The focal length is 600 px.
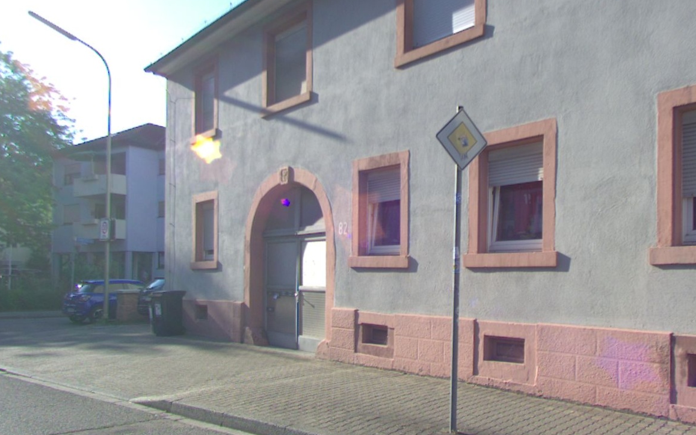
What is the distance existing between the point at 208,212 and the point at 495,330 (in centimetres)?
919

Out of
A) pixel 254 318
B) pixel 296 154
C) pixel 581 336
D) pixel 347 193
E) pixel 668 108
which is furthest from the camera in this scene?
pixel 254 318

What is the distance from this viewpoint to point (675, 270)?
222 inches

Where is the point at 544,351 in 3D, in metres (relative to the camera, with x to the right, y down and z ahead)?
(2.29, 1.52, 6.72)

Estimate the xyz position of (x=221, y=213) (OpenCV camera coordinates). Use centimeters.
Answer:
(-280, -7, 1389)

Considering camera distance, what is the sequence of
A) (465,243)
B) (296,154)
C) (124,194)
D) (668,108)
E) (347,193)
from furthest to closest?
(124,194), (296,154), (347,193), (465,243), (668,108)

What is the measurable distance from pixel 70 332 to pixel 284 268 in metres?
8.65

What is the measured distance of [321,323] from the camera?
11097mm

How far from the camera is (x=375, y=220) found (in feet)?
32.7

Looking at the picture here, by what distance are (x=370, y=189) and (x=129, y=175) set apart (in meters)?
33.6

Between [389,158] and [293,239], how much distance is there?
11.4 feet

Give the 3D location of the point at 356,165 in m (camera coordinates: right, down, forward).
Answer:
(0.16, -0.82, 9.97)

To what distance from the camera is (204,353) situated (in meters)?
11.4

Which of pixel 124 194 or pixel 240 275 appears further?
pixel 124 194

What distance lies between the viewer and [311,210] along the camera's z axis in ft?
38.0

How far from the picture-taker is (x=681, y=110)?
5847 mm

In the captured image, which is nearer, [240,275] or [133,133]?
[240,275]

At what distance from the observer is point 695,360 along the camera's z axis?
5.36 metres

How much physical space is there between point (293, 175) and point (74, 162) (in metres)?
34.7

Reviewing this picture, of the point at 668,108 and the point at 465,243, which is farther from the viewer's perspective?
the point at 465,243

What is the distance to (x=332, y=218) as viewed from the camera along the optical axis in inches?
410

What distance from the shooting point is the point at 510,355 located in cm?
723

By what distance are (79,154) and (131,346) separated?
1185 inches
